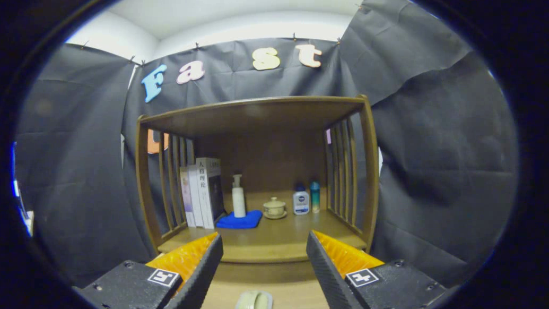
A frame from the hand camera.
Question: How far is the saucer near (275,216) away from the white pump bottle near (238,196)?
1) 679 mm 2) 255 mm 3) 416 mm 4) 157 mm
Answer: 4

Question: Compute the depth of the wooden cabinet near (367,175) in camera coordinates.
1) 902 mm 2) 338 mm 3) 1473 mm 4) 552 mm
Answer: 2

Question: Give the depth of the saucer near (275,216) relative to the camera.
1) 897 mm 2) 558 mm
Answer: 2

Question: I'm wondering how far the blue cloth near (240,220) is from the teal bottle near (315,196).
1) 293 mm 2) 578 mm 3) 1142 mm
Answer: 1

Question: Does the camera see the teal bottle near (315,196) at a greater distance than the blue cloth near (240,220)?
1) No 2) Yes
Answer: 2

